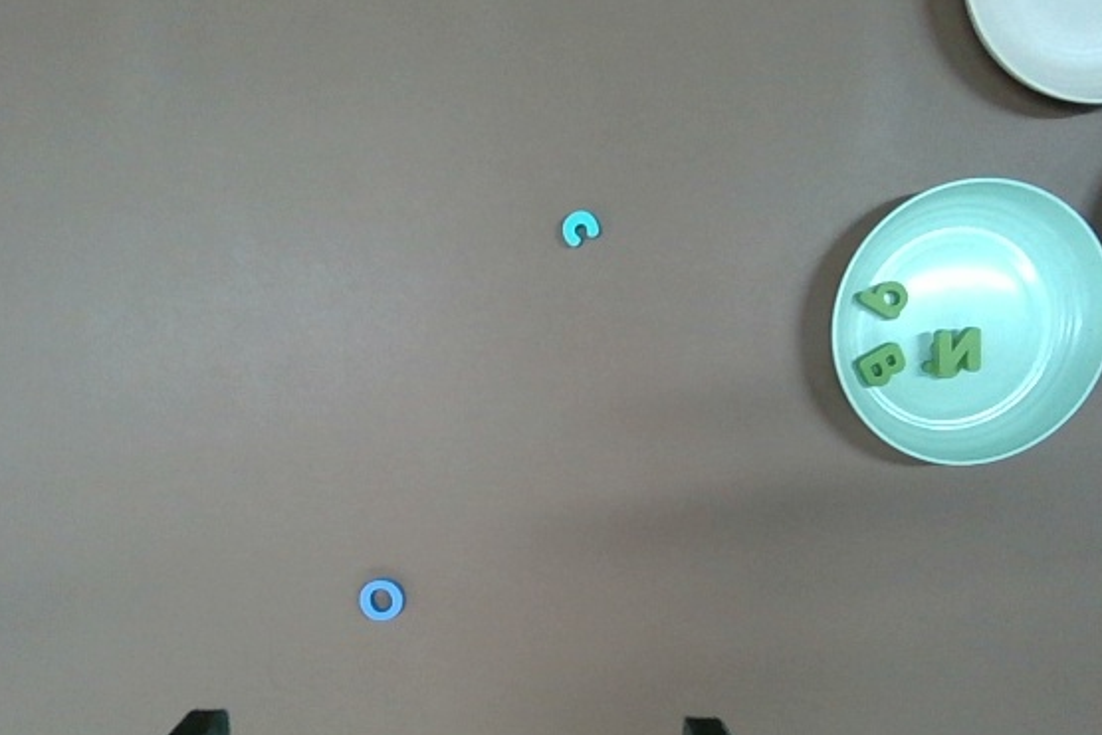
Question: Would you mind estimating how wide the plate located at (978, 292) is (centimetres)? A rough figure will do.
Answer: Around 20 centimetres.

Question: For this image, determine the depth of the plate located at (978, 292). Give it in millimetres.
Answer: Around 552 millimetres.

